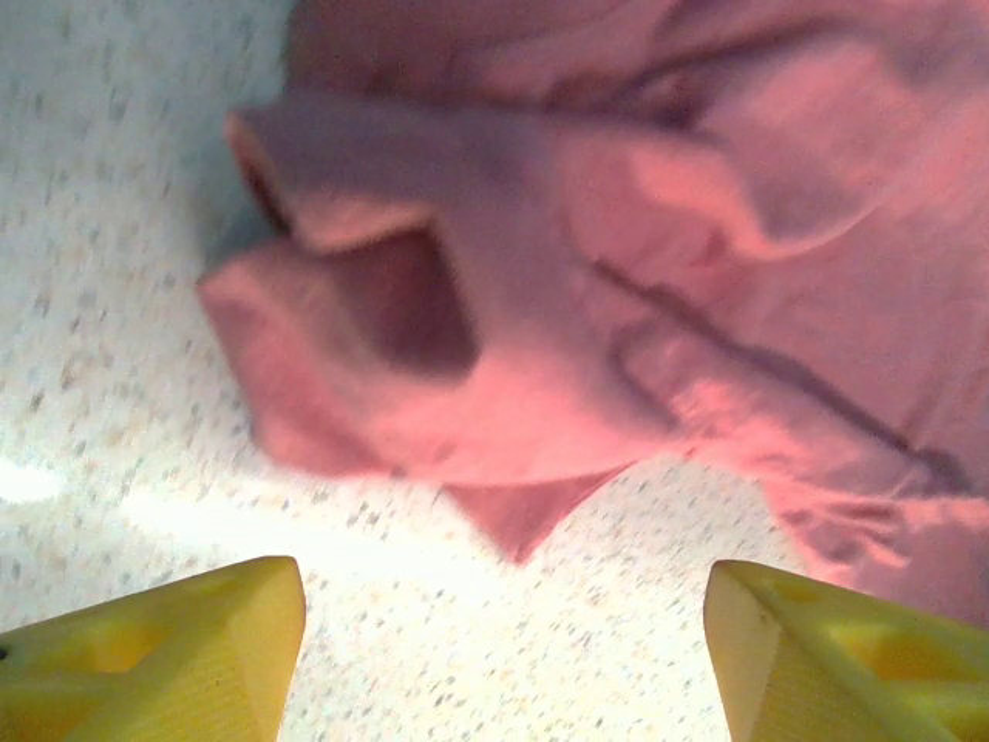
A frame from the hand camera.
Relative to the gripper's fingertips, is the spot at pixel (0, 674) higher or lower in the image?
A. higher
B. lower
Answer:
B
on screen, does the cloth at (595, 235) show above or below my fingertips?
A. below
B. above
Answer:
B
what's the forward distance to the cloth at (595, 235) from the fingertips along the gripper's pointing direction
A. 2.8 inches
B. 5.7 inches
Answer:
B
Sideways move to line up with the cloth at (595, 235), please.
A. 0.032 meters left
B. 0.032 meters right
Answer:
B
